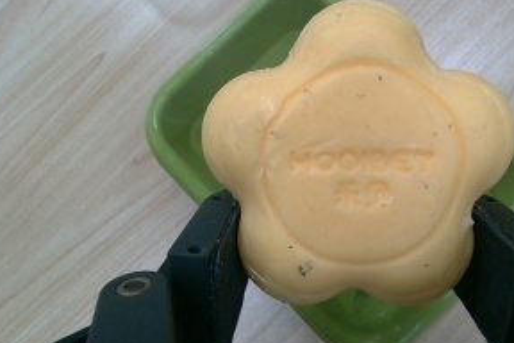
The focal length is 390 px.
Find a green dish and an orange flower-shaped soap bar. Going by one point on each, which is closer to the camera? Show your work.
Green dish: pixel (368, 327), depth ≈ 12.4 cm
Orange flower-shaped soap bar: pixel (359, 140), depth ≈ 6.3 cm
Depths: 6.3 < 12.4
Closer: orange flower-shaped soap bar
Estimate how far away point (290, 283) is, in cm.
6.8
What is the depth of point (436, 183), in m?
0.064
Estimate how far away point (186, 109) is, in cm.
15.2
